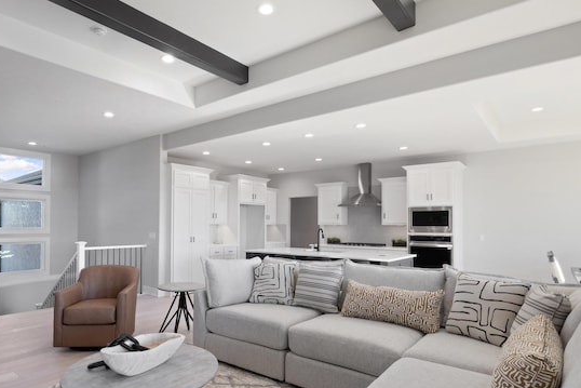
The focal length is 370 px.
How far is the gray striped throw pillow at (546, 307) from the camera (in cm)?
205.1
